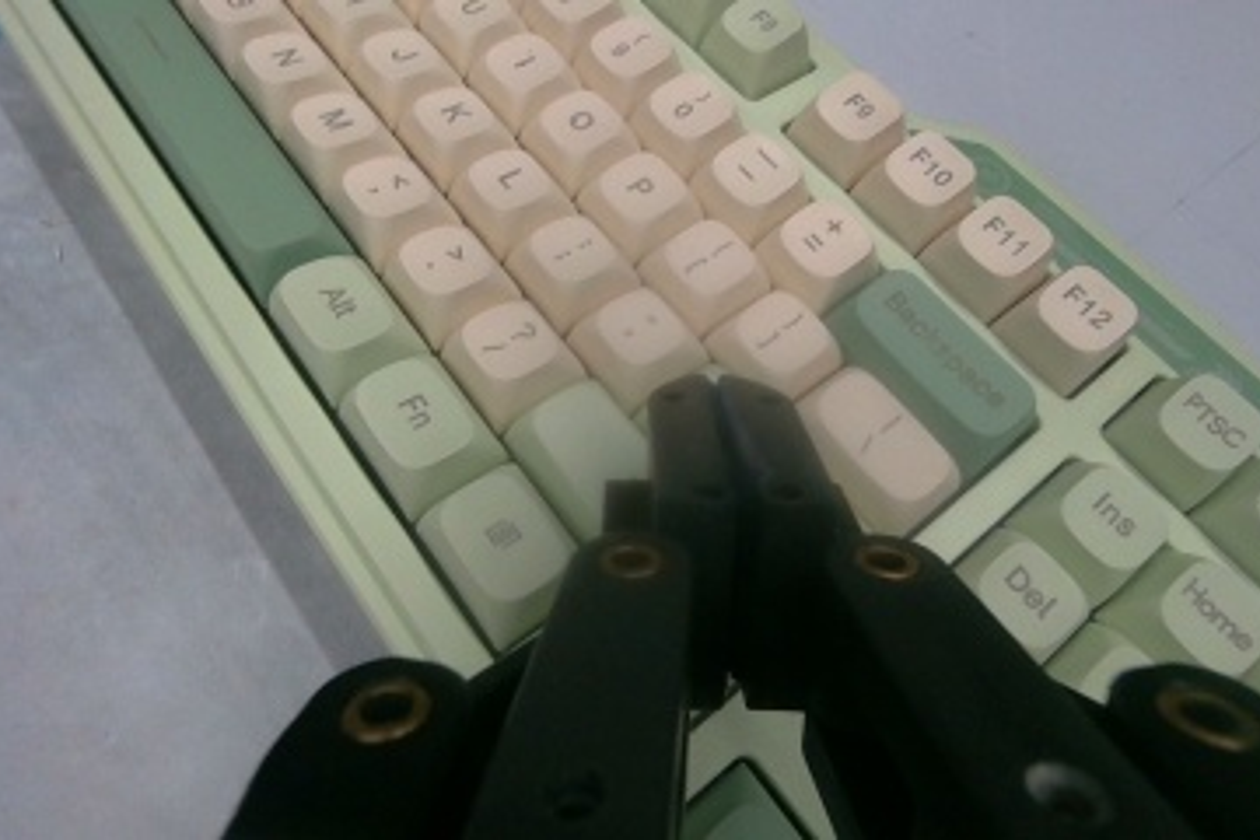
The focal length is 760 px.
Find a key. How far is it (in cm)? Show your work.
Pixel: (775, 344)
Opposite edges: (746, 309), (806, 391)
Apparent span = √((806 − 746)² + (391 − 309)²) = 102 px
Actual span ≈ 1.7 cm
Depth = focal length × actual span ÷ apparent span = 760 × 1.7 ÷ 102 = 12.7 cm
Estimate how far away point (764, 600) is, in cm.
7.7
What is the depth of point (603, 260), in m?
0.130
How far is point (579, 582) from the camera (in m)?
0.068
